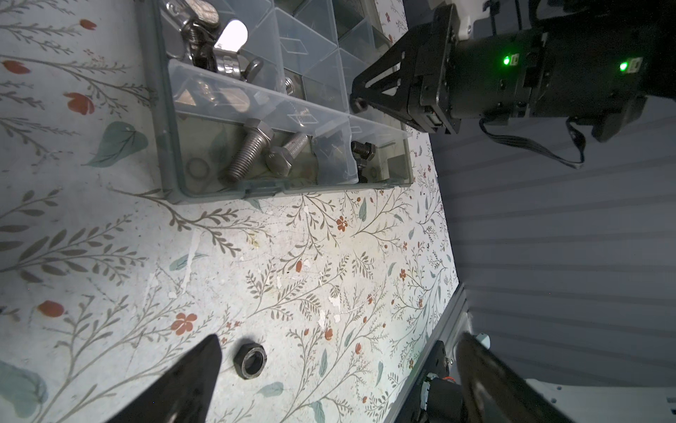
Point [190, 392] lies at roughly 3.0 inches from the camera.
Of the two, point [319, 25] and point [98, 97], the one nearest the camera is point [98, 97].
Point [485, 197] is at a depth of 21.6 inches.
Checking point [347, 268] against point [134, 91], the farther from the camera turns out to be point [347, 268].
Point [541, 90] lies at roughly 6.5 inches from the camera.
